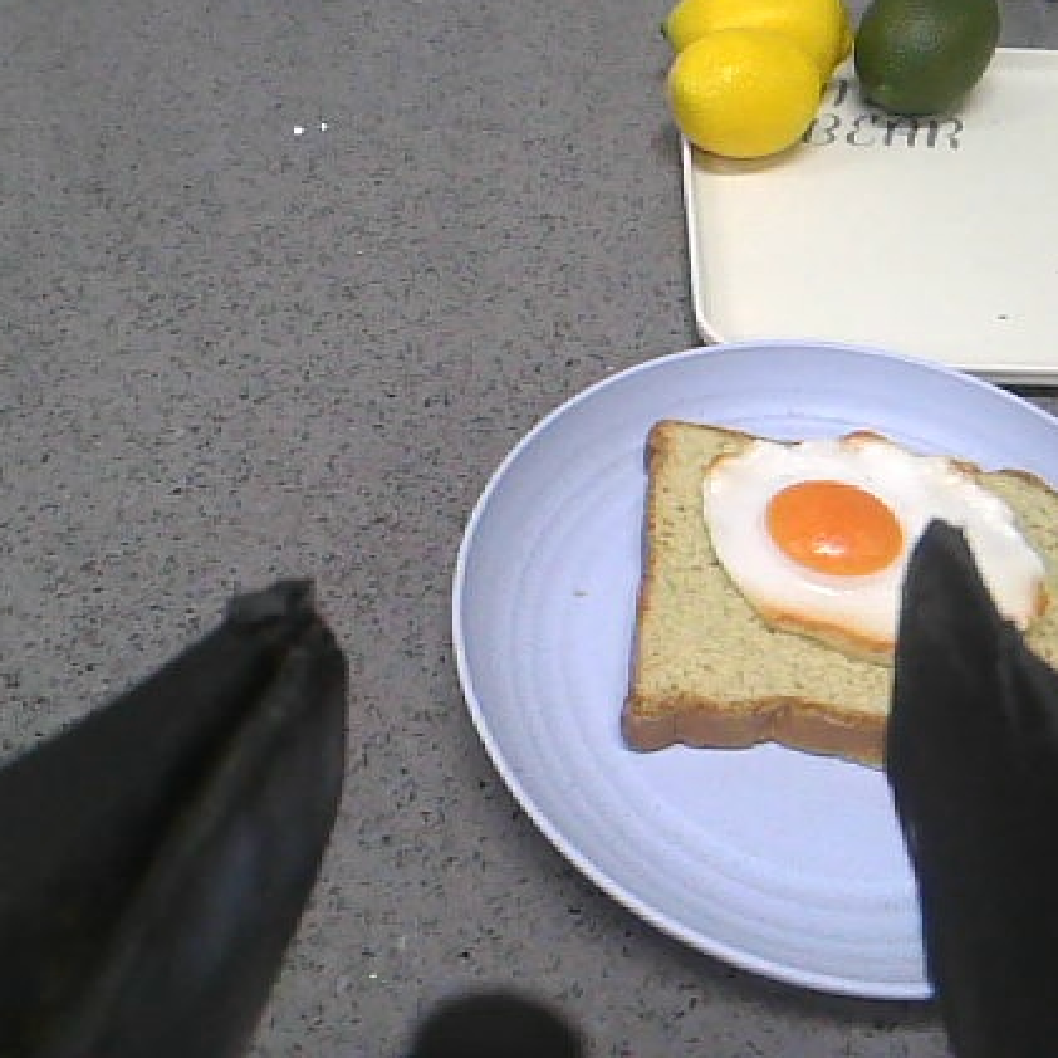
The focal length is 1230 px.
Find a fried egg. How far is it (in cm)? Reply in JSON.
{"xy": [812, 523], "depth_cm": 36.4}
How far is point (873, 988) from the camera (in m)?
0.271
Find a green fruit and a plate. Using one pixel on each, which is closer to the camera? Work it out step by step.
Green fruit: pixel (931, 28), depth ≈ 58.4 cm
Plate: pixel (762, 855), depth ≈ 32.1 cm
Comparison: 32.1 < 58.4
Answer: plate
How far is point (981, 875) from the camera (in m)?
0.094
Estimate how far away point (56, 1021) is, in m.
0.067
